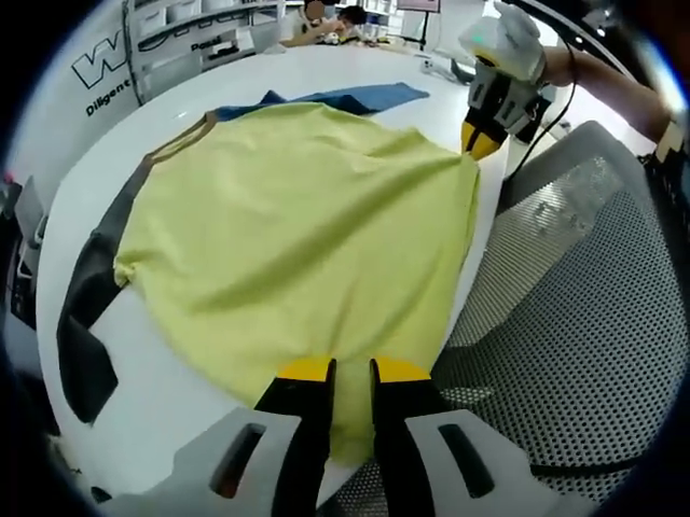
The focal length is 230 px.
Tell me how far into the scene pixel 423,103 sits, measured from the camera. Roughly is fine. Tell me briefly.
14 inches, roughly.
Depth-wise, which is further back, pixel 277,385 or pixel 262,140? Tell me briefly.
Pixel 262,140, by depth.
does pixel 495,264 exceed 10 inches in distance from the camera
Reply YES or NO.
NO
